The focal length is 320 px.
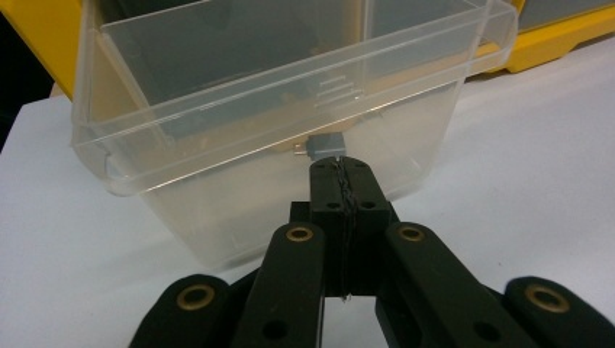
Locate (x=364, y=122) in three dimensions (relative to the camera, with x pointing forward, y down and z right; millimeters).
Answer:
(116, -19, 21)

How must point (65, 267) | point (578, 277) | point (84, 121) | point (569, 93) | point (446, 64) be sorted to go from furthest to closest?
1. point (569, 93)
2. point (65, 267)
3. point (578, 277)
4. point (446, 64)
5. point (84, 121)

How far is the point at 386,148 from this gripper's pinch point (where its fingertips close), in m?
0.04

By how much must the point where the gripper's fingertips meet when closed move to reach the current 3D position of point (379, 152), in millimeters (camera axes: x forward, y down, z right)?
(20, -17, 21)

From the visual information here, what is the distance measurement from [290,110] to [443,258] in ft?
0.17

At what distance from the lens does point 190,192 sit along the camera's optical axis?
103 mm

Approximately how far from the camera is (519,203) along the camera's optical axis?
0.17m

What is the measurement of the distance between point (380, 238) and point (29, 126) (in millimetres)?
295

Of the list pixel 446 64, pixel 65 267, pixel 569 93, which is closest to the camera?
pixel 446 64

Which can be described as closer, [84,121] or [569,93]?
[84,121]

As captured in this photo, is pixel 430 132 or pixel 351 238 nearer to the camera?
pixel 351 238

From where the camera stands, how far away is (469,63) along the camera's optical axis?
103mm

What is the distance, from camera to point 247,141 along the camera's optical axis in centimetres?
8.8

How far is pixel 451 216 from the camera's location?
16.3cm

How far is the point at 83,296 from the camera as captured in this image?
151 millimetres

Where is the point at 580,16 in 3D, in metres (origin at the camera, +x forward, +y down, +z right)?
(0.236, -0.119, 0.206)

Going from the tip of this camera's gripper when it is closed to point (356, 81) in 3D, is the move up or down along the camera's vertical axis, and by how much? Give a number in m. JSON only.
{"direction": "up", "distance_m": 0.034}

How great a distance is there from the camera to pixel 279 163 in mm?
110

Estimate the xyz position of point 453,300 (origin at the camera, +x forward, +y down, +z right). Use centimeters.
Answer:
(5.3, 2.2, 2.5)

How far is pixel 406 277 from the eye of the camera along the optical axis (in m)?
0.06

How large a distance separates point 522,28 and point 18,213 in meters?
0.35

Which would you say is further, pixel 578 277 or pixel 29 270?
pixel 29 270

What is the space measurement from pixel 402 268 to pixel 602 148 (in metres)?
0.20

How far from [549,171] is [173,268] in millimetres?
210

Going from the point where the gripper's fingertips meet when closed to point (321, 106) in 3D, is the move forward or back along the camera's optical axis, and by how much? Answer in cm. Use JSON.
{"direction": "back", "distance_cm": 2.3}

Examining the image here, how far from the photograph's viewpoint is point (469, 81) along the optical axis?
237mm

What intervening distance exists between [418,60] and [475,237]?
102 millimetres
